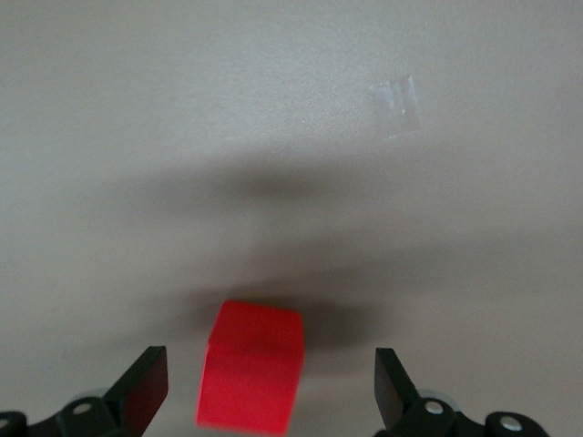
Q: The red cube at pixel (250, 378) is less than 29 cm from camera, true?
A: Yes
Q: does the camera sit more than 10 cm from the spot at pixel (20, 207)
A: Yes
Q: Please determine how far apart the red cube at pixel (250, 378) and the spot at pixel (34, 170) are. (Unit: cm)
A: 16.4 cm
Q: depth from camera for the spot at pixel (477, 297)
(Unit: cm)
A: Roughly 21.9 cm.
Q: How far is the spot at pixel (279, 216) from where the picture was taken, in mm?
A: I'd estimate 204 mm.
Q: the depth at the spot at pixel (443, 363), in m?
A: Somewhere near 0.229 m.
